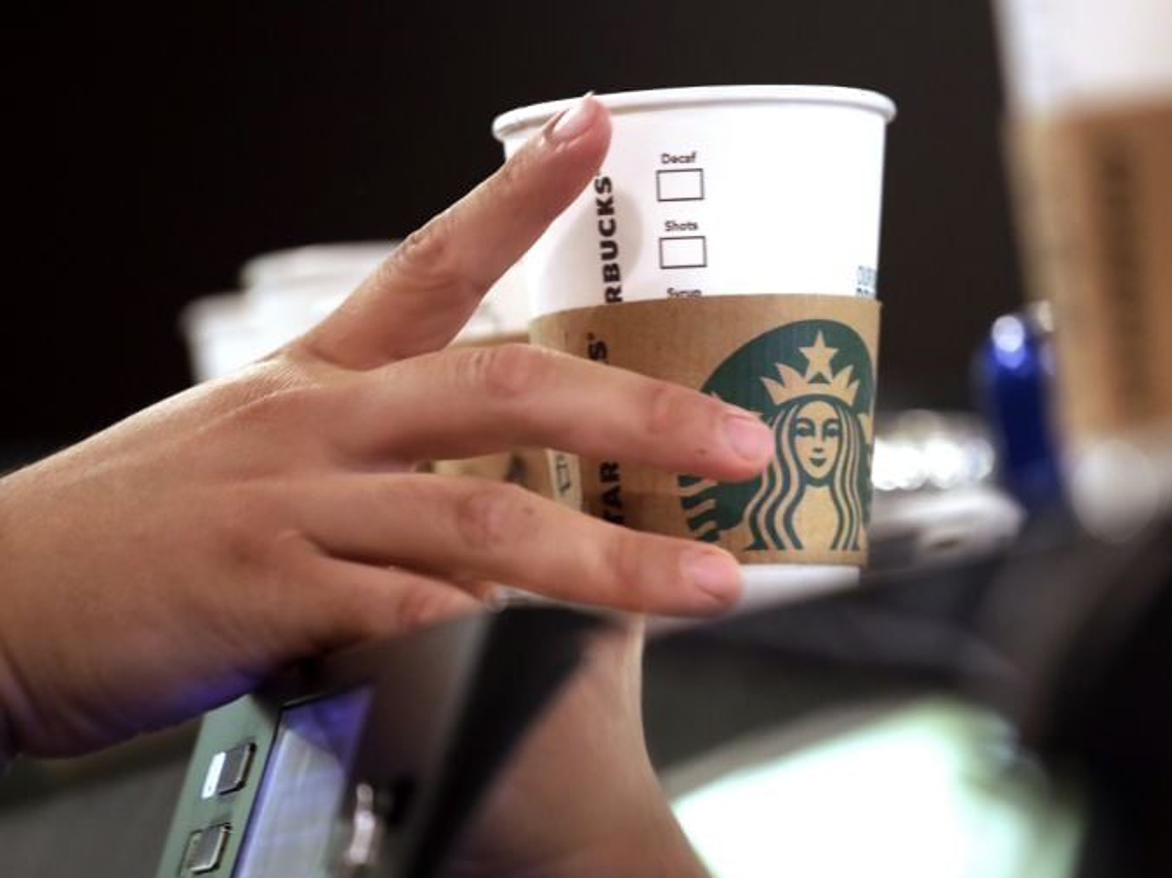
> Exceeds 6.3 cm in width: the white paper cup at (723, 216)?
Yes
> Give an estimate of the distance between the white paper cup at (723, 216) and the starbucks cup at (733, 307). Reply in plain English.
The direct distance between the white paper cup at (723, 216) and the starbucks cup at (733, 307) works out to 2.1 cm.
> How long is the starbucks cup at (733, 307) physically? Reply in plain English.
Tip to tip, the starbucks cup at (733, 307) measures about 11.6 cm.
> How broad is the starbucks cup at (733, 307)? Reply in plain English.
The starbucks cup at (733, 307) measures 7.8 cm across.
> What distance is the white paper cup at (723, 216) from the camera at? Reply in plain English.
From the viewpoint of this photo, the white paper cup at (723, 216) is 63.2 cm away.
